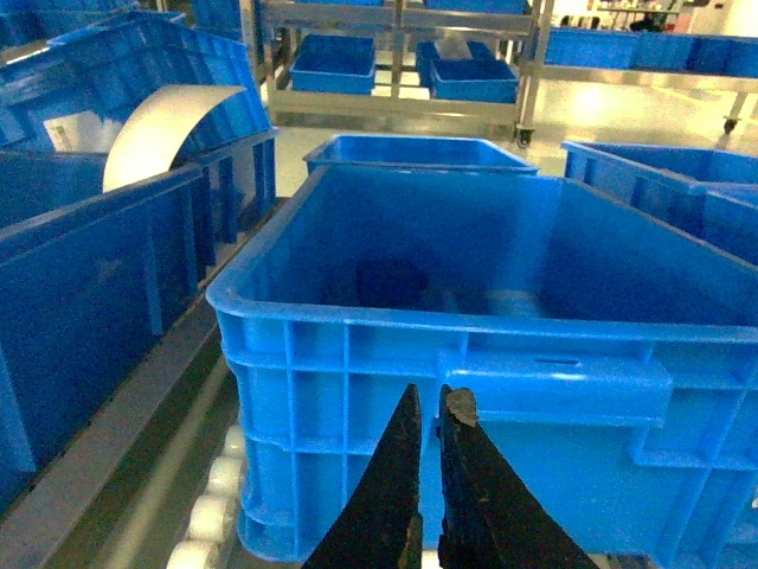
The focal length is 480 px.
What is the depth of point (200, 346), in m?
0.455
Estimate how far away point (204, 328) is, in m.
0.483
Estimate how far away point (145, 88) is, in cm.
58.1
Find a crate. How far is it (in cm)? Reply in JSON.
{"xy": [417, 153], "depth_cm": 101.0}
